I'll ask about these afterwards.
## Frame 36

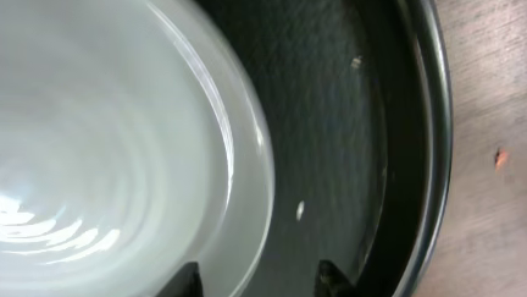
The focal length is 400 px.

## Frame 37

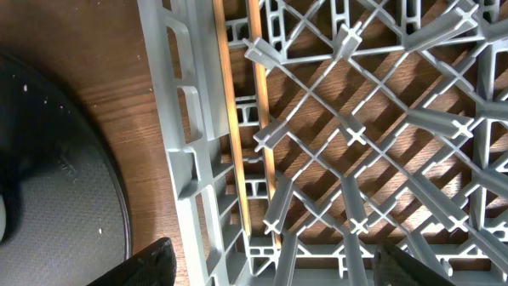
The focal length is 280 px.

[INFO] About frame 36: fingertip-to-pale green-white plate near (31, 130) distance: 9.4 cm
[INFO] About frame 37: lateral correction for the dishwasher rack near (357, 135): right
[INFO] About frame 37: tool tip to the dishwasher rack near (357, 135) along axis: 6.7 cm
